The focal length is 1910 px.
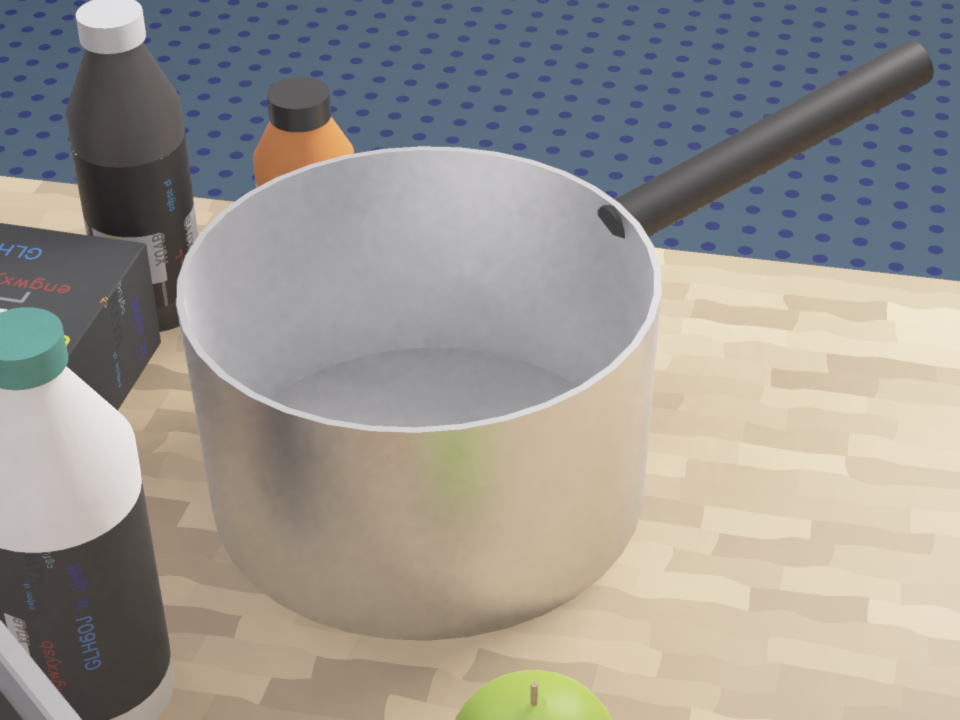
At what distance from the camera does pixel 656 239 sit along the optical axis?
81.91 inches

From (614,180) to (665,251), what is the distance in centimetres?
118.5

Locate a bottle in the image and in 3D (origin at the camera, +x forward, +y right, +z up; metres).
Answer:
[131,146], at (0.884, -0.161, 0.099)

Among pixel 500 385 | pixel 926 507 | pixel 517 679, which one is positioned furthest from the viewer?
pixel 500 385

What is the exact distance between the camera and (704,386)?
2.990ft

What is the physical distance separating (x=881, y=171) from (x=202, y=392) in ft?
5.060

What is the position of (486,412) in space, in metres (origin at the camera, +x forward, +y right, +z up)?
(0.892, 0.003, -0.025)

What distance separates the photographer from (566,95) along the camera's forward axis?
7.622 feet

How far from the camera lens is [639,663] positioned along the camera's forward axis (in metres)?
0.773

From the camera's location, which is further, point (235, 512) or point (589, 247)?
point (589, 247)

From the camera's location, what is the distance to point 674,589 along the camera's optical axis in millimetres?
806

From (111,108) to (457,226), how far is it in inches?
6.61

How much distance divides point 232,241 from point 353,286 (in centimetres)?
8.3

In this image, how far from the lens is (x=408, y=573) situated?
760 millimetres

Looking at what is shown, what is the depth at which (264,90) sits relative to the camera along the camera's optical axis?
234.3cm

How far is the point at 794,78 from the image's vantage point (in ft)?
7.700

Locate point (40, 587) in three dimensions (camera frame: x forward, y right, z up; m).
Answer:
(0.686, -0.158, -0.082)

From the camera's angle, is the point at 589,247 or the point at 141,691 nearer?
the point at 141,691
